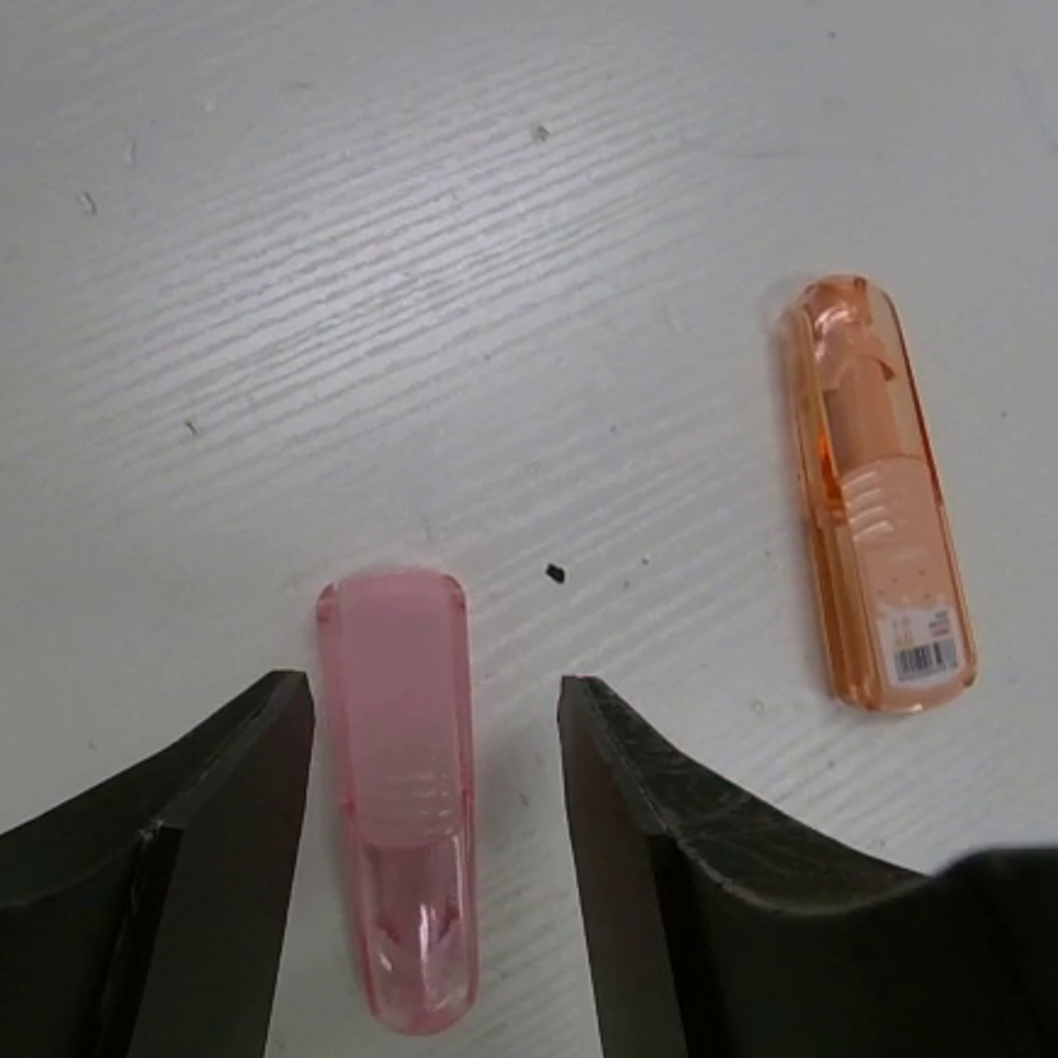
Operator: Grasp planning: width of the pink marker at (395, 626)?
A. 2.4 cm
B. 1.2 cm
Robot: A
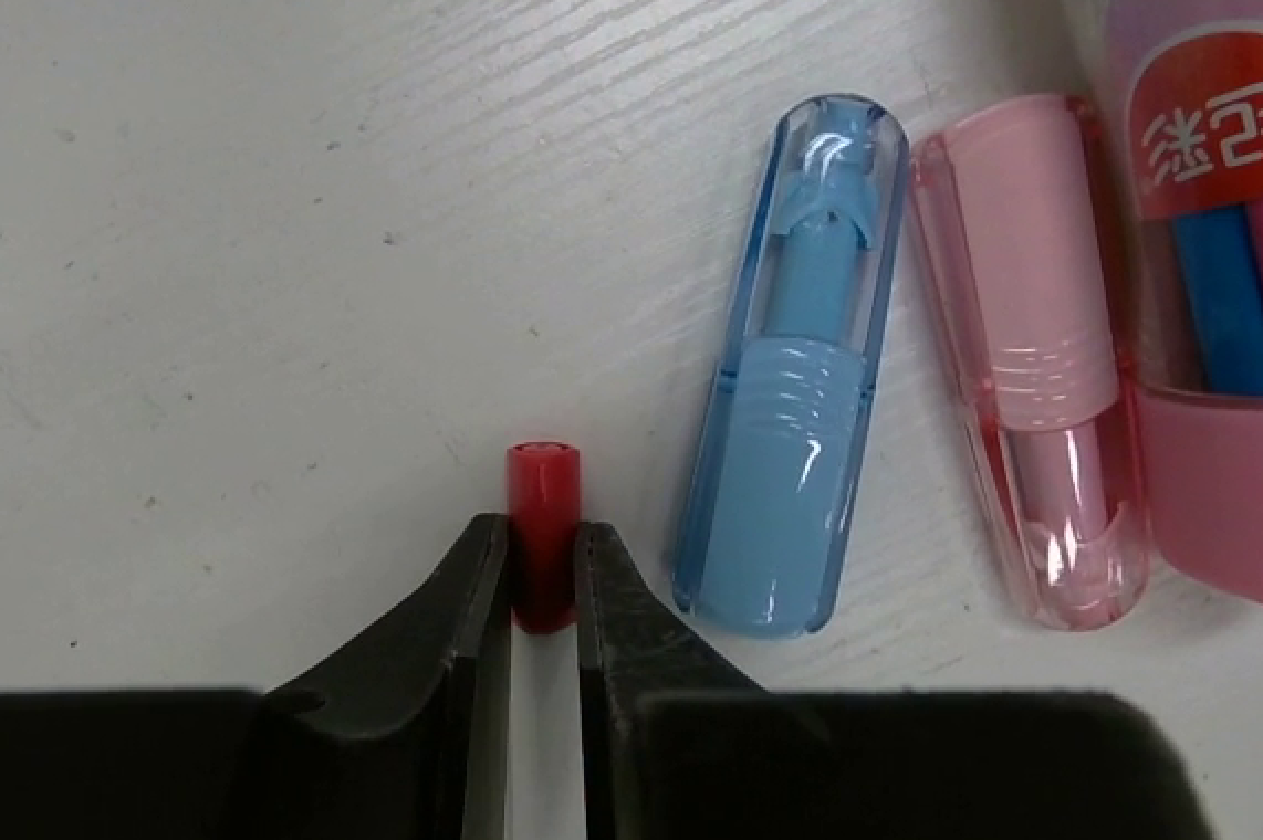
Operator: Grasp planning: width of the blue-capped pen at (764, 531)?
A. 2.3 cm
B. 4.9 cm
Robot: A
